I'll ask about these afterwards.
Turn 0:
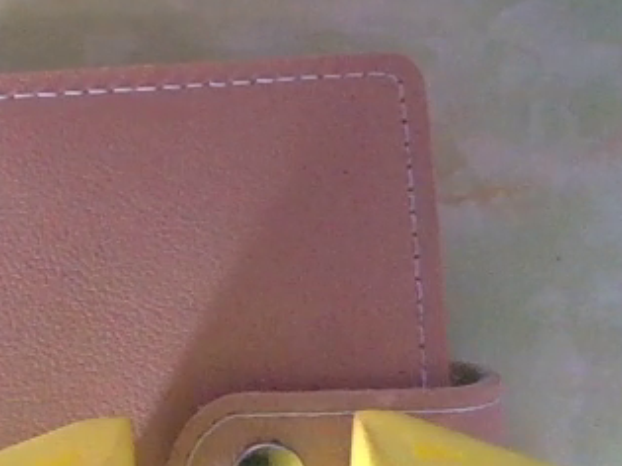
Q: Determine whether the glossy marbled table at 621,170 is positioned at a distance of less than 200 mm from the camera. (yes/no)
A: yes
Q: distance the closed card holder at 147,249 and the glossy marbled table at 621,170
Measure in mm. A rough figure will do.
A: 76
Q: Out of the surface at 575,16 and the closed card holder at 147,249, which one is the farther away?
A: surface at 575,16
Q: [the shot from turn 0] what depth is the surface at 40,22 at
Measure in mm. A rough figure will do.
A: 107
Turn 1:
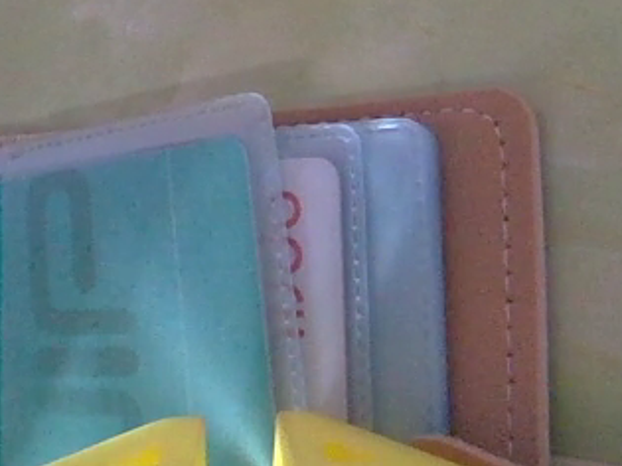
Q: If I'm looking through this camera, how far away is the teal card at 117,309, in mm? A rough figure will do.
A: 112
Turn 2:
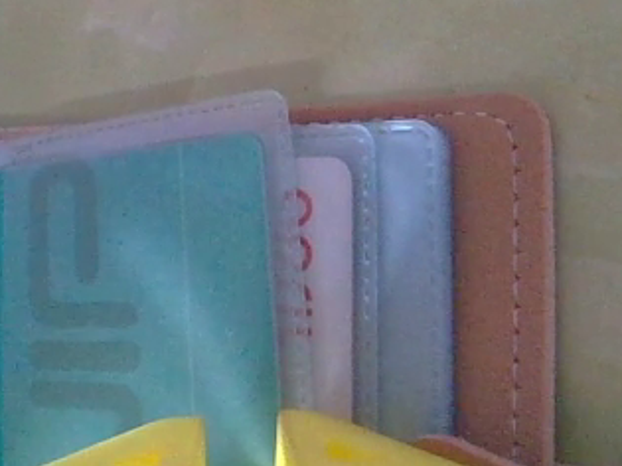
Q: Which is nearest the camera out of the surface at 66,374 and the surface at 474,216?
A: surface at 474,216
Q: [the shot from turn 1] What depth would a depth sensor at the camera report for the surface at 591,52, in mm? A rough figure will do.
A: 86
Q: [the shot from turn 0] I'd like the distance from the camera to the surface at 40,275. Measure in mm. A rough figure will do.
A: 91
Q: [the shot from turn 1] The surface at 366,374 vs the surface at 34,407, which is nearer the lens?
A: surface at 366,374
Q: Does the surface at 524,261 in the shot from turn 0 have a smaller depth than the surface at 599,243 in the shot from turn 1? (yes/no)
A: no
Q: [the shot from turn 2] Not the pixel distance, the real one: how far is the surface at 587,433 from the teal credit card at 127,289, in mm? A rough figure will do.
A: 60
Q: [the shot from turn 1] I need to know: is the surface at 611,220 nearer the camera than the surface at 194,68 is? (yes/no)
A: yes
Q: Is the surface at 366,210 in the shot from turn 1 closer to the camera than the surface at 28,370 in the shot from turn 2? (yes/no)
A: yes
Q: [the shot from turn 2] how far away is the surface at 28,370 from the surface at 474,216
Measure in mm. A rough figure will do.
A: 72
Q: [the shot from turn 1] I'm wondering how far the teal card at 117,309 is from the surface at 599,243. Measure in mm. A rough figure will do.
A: 65
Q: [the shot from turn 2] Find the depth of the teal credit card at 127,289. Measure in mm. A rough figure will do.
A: 108
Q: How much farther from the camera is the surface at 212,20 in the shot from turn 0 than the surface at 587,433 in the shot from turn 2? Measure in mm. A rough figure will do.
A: 23
